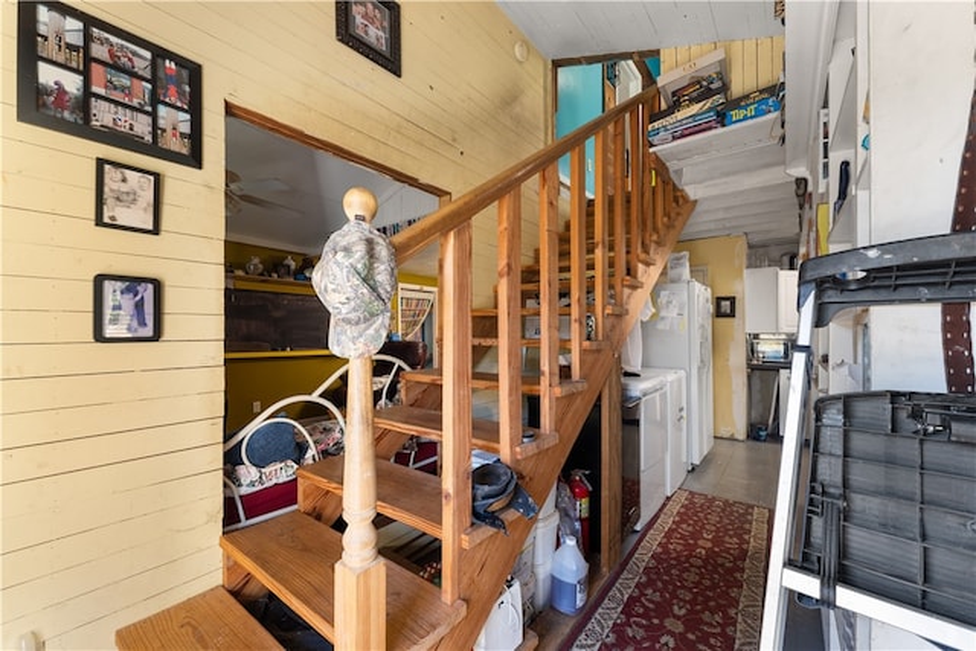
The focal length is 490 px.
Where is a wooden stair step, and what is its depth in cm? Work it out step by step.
Position in the image: (398, 496)
Edges: (305, 465), (493, 532)
Size in pixels = √((493 − 305)² + (532 − 465)²) = 200 px
Physical size ≈ 65.3 cm
Distance from the camera = focal length × physical size / size in pixels = 490 × 65.3 / 200 = 160.0 cm
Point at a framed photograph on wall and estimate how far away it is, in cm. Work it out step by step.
Position in the image: (125, 197)
Edges: (95, 162), (157, 234)
Size in pixels = √((157 − 95)² + (234 − 162)²) = 95 px
Physical size ≈ 28.1 cm
Distance from the camera = focal length × physical size / size in pixels = 490 × 28.1 / 95 = 144.9 cm
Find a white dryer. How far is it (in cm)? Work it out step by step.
Position in the image: (654, 436)
Edges: (642, 526), (654, 369)
Size in pixels = √((654 − 642)² + (526 − 369)²) = 157 px
Physical size ≈ 97.9 cm
Distance from the camera = focal length × physical size / size in pixels = 490 × 97.9 / 157 = 305.5 cm
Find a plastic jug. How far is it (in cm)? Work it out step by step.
Position in the image: (569, 578)
Edges: (569, 535), (569, 613)
Size in pixels = 613 − 535 = 78 px
Physical size ≈ 34.5 cm
Distance from the camera = focal length × physical size / size in pixels = 490 × 34.5 / 78 = 216.7 cm
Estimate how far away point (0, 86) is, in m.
1.28
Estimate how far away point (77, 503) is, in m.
1.36
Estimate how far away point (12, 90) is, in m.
1.29
